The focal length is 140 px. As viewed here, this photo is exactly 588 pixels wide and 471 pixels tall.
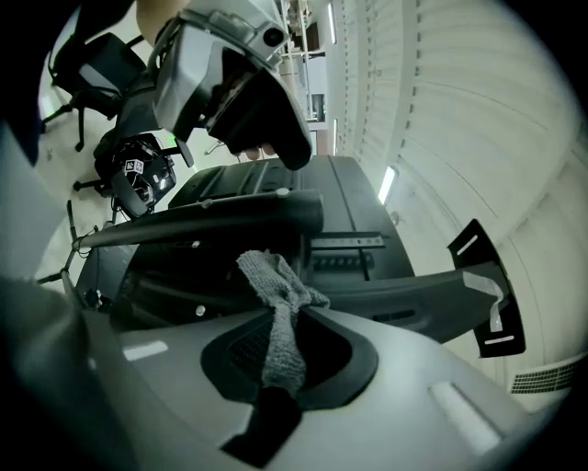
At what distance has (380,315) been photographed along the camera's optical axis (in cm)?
10.3

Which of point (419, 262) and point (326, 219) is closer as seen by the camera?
point (326, 219)

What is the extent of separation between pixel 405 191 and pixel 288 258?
2.266 m

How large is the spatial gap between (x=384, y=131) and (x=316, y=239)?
2.840 meters

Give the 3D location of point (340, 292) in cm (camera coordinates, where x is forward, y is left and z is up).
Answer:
(12.1, -4.3, -5.3)

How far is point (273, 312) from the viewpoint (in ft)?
0.303

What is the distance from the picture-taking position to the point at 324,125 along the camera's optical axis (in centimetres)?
374.3

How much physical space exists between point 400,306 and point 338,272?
127mm

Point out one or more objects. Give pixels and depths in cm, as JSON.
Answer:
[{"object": "grey cloth", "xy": [275, 294], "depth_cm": 10.0}, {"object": "stand", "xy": [211, 222], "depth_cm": 14.4}]

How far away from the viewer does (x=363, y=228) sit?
284mm

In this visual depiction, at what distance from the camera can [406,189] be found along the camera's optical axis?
1589mm

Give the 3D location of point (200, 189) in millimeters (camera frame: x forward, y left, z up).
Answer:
(428, 335, 167)

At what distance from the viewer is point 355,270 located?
22.8cm

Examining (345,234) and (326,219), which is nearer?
(345,234)

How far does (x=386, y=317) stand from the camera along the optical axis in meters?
0.101

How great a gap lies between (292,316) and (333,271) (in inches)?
5.91

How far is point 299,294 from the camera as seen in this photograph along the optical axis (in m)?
0.106
